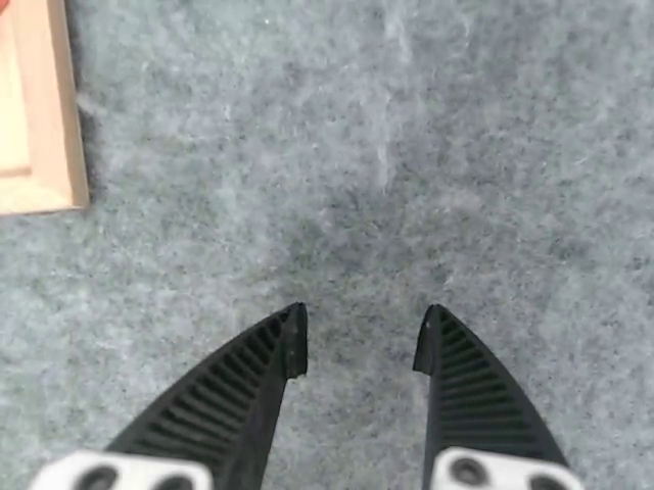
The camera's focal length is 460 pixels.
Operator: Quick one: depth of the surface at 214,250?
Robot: 13.4 centimetres
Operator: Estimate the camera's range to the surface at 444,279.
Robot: 13.7 centimetres
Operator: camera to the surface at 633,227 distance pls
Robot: 13.9 centimetres
